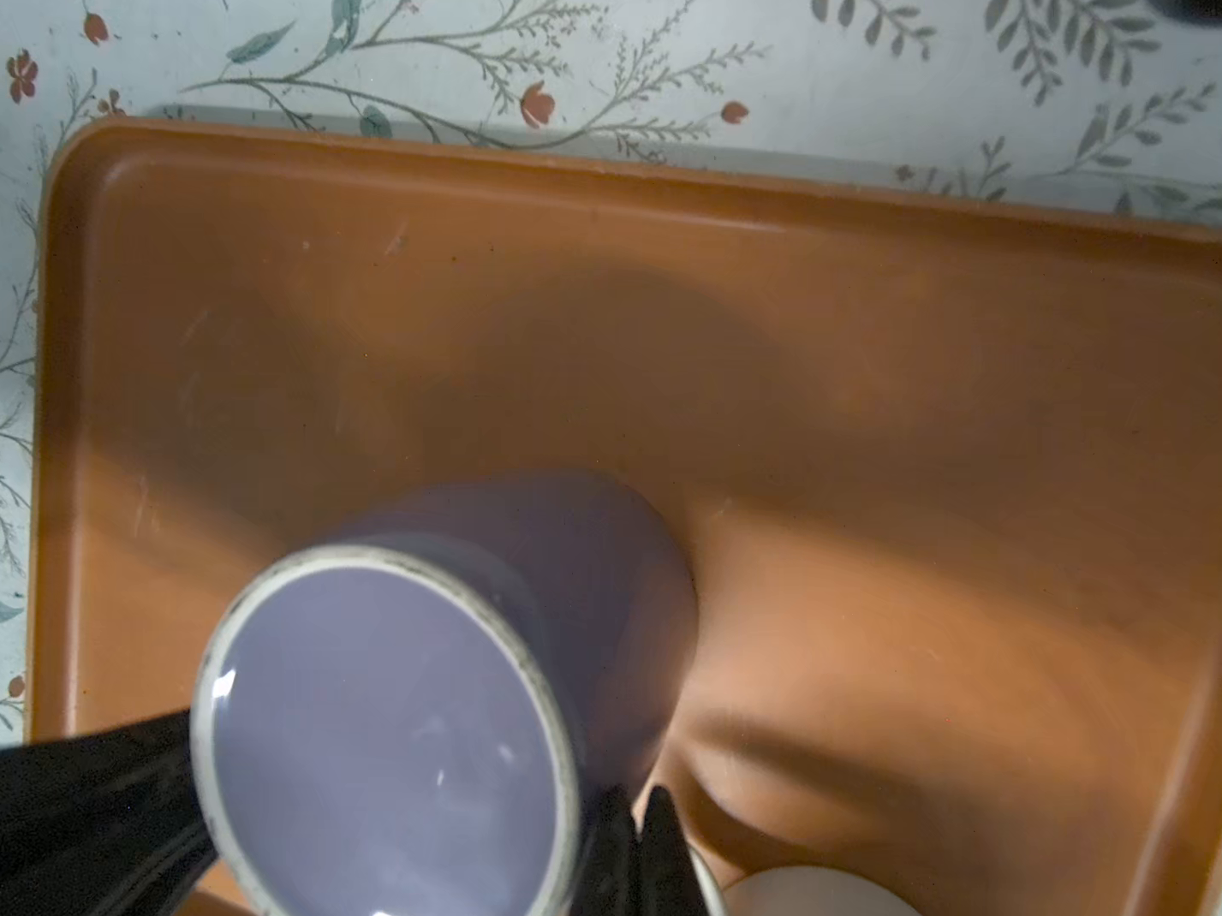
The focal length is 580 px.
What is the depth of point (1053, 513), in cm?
14.4
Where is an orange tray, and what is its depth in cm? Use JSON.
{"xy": [992, 440], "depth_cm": 14.6}
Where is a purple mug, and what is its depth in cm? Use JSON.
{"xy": [444, 671], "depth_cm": 9.1}
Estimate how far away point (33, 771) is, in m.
0.10
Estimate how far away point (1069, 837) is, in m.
0.15
